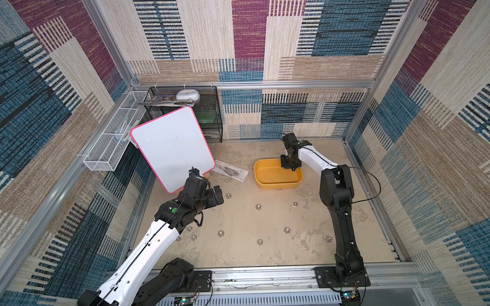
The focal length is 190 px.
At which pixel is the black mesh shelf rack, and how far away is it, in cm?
(203, 100), 104.4 cm
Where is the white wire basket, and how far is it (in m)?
(106, 153), 0.716 m
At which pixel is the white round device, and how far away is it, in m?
(190, 95), 0.904 m
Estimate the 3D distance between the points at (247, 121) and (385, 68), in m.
0.71
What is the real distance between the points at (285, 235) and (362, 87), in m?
0.83
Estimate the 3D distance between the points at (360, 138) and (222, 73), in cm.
85.7
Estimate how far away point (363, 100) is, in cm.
104.5
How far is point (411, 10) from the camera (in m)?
0.73
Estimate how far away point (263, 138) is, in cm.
127.2
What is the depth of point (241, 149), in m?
1.20
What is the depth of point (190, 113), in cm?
88.7
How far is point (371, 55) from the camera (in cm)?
87.7
